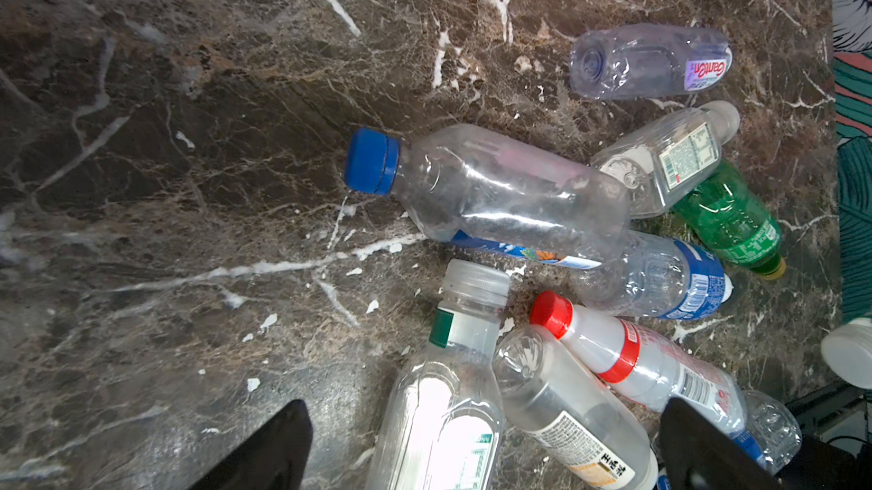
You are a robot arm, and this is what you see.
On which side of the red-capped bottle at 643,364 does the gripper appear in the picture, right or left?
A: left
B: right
A
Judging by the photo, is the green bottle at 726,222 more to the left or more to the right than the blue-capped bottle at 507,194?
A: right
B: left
A
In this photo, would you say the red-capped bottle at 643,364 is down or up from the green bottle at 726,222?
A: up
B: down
B
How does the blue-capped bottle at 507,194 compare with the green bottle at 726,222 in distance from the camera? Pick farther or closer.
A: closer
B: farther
A
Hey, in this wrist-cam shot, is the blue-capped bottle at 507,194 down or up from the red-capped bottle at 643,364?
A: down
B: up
B
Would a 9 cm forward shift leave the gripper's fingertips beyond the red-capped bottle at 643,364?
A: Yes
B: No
B
